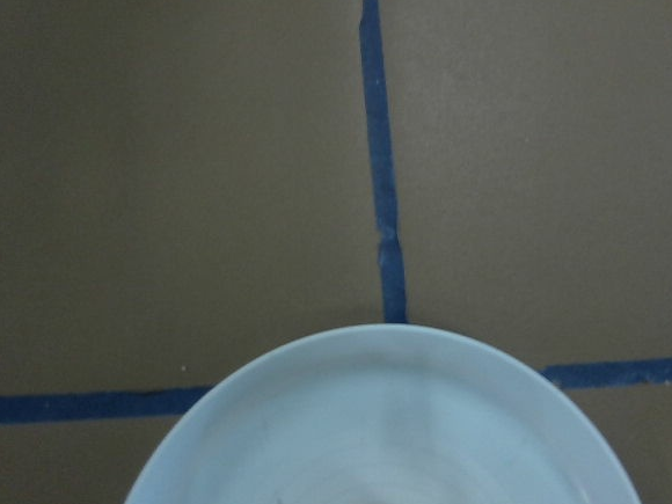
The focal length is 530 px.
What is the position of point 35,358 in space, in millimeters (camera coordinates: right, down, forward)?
(-115, 41, 206)

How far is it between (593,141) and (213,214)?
167 millimetres

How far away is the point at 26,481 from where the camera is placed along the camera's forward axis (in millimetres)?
200

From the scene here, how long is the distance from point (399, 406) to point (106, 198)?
144 millimetres

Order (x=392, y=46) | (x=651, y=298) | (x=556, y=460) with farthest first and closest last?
(x=392, y=46) > (x=651, y=298) > (x=556, y=460)

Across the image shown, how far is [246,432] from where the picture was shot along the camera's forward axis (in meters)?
0.198

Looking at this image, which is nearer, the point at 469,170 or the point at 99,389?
the point at 99,389

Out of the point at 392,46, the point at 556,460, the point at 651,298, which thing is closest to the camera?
the point at 556,460

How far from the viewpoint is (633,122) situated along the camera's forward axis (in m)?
0.236

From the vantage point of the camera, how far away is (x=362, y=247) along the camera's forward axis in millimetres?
220

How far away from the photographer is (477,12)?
246 mm

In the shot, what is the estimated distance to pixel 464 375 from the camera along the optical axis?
0.201 meters

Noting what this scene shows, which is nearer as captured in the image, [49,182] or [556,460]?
[556,460]

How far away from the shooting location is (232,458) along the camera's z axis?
0.196 meters

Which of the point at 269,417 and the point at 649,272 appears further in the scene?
the point at 649,272

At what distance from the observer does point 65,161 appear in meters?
0.225

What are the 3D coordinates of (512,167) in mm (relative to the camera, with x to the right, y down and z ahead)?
(76, -36, 228)

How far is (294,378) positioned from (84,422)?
0.083 m

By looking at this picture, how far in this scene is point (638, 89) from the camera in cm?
24.0

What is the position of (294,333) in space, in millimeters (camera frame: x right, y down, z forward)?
(-16, 32, 213)

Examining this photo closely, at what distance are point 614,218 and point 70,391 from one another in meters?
0.231

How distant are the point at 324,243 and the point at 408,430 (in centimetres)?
8.0

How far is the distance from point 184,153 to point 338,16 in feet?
0.308
